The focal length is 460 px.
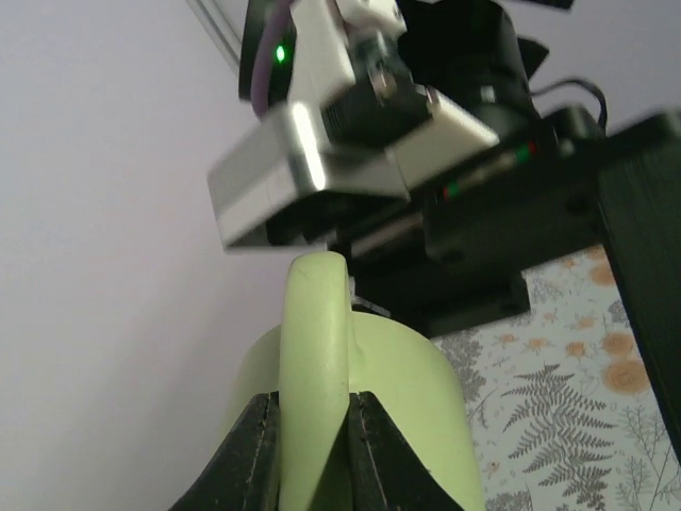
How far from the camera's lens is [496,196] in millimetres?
135

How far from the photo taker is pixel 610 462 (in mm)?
429

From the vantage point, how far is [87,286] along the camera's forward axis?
40.8cm

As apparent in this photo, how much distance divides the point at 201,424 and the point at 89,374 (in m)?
0.142

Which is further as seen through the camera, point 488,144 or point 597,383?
point 597,383

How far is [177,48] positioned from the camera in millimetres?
596

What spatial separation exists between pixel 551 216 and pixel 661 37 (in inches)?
24.75

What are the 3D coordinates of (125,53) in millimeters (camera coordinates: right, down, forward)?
(-253, -236, 517)

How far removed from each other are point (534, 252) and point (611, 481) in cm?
37.1

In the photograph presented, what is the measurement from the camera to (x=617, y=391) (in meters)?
0.471

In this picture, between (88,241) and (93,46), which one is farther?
(93,46)

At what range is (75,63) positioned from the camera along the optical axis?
0.456m

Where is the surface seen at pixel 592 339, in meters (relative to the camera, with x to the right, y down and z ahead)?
(0.275, 0.092, 0.527)

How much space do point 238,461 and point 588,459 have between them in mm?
473

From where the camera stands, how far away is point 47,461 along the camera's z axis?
1.134 ft

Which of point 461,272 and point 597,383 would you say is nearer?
point 461,272

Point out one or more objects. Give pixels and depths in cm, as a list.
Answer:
- handle (316, 350): 8.5 cm

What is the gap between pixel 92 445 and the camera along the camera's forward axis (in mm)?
378
